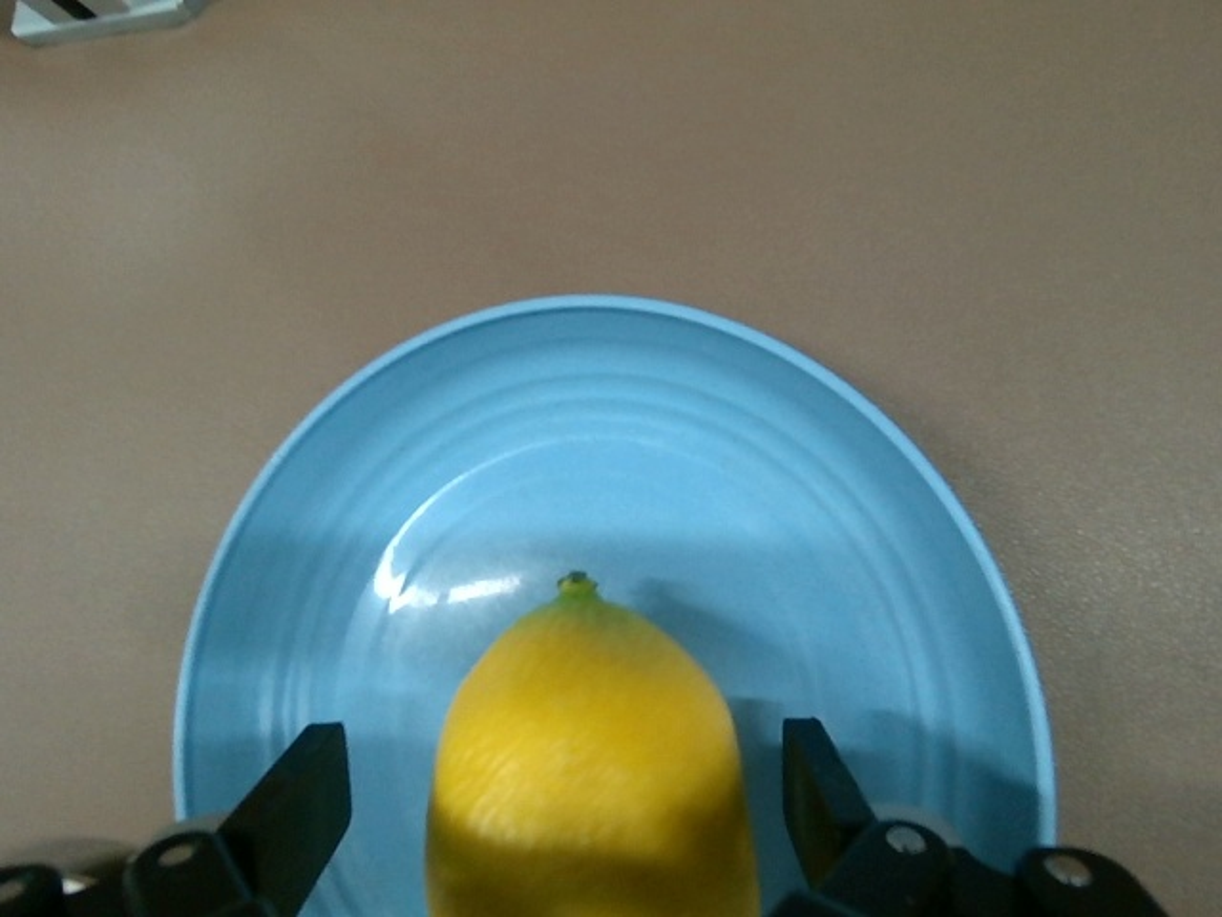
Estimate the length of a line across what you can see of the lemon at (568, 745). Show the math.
Real span: about 5.5 cm
Edge pixels: (438, 745), (737, 745)
Span in the image = 737 - 438 = 299 px
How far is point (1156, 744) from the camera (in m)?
0.152
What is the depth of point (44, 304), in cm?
25.8
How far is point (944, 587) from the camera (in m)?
0.150
